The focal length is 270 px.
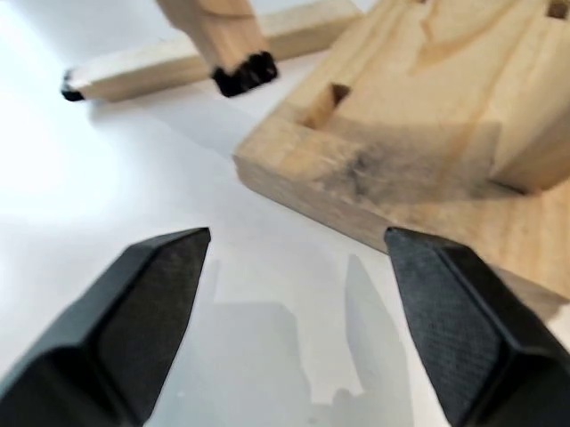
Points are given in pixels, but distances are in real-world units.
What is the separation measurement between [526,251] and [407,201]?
41 millimetres

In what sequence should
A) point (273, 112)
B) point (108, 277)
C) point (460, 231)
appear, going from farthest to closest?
point (273, 112), point (460, 231), point (108, 277)

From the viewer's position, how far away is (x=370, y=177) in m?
0.117

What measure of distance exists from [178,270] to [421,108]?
134 millimetres

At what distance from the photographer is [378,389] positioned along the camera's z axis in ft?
0.325

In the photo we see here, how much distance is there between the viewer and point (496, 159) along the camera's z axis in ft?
0.360

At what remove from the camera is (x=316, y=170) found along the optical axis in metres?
0.123

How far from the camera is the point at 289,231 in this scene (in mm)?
140

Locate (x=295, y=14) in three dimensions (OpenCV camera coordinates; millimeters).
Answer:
(6, -169, 214)

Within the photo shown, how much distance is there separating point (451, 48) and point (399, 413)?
0.190 meters

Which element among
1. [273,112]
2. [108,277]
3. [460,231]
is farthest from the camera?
[273,112]

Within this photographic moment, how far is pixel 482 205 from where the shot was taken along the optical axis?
102 millimetres

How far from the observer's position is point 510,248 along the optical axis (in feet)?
0.304

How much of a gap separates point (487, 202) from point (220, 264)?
0.118 meters

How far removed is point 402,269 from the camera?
8.4 cm

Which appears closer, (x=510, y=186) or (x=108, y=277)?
(x=108, y=277)

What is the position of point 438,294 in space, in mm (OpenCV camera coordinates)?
(36, 16, 65)

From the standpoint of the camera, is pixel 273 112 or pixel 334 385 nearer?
pixel 334 385

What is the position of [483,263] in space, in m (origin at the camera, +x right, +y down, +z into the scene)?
(0.047, 0.009, 0.065)

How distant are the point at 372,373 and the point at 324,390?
0.019 metres

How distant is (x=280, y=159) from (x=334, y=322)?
0.078 m

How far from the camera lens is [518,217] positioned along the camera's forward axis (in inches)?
3.84
